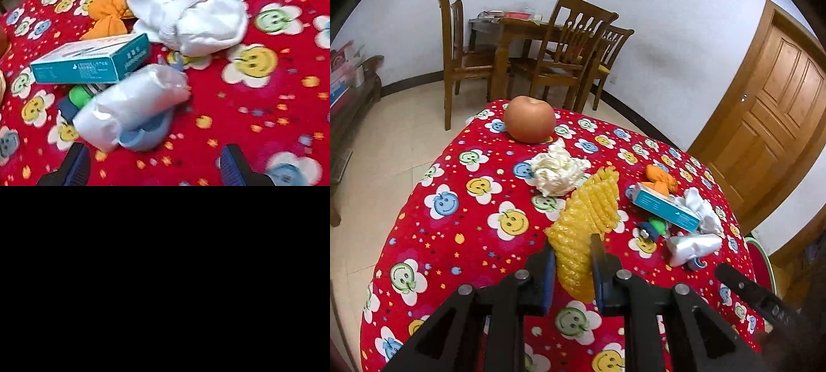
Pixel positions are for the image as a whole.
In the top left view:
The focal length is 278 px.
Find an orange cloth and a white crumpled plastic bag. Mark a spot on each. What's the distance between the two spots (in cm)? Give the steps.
Orange cloth: at (110, 14), depth ≈ 24.8 cm
White crumpled plastic bag: at (132, 101), depth ≈ 15.4 cm
Gap across the image ≈ 7.7 cm
Depth gap = 24.8 - 15.4 = 9.4 cm
Straight-line distance = √(gap across the image² + depth gap²) = √(7.7² + 9.4²) = 12.2 cm
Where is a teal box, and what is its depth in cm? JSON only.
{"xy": [92, 64], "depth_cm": 18.2}
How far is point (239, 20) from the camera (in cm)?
19.6
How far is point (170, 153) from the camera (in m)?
0.166
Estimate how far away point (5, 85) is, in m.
0.267
